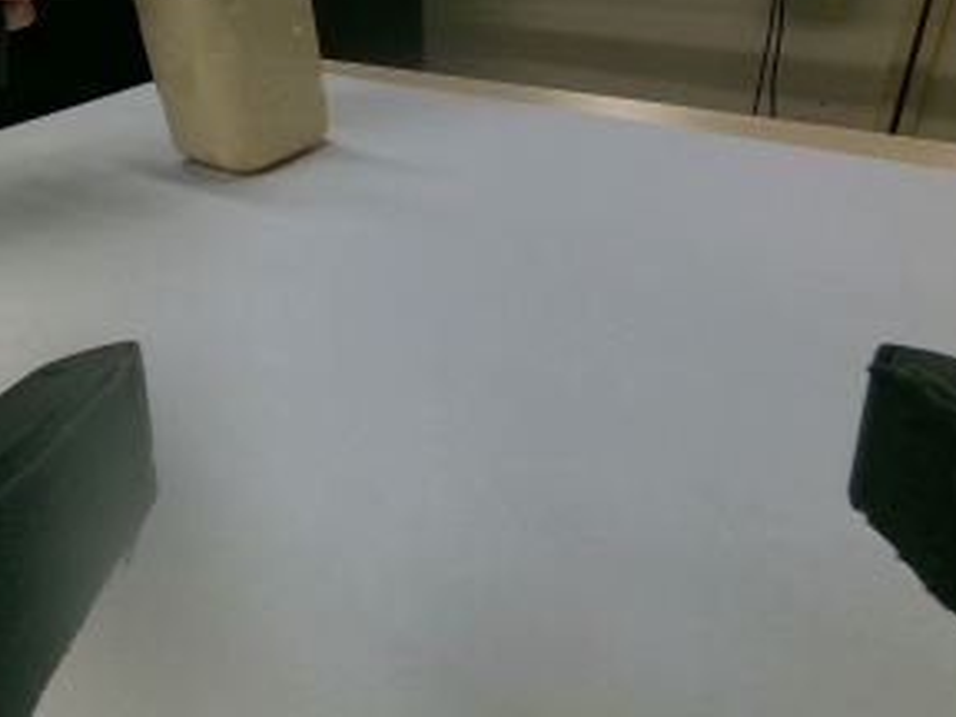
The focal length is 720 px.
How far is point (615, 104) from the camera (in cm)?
54.9
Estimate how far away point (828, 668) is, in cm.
15.5
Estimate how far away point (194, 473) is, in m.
0.223
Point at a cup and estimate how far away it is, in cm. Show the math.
Pixel: (227, 24)
Edges: (157, 82), (316, 50)
Apparent span = √((316 − 157)² + (82 − 50)²) = 162 px
Physical span ≈ 9.5 cm
Distance = focal length × physical span / apparent span = 720 × 9.5 / 162 = 42.2 cm
